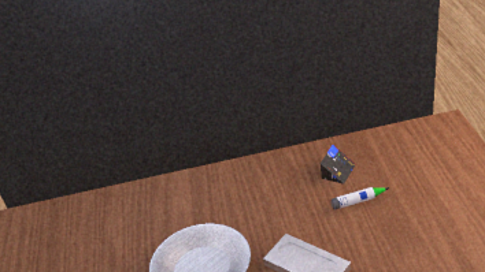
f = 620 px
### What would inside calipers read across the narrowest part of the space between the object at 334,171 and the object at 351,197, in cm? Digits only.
4.0

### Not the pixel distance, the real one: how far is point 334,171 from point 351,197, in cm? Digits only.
7.3

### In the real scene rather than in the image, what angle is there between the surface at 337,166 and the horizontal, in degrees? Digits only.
40

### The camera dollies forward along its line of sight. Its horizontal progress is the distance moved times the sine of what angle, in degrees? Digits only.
53

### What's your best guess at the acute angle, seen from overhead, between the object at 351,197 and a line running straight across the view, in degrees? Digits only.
14

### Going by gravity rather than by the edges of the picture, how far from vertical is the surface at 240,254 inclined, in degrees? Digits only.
61

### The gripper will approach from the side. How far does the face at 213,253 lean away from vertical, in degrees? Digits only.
88

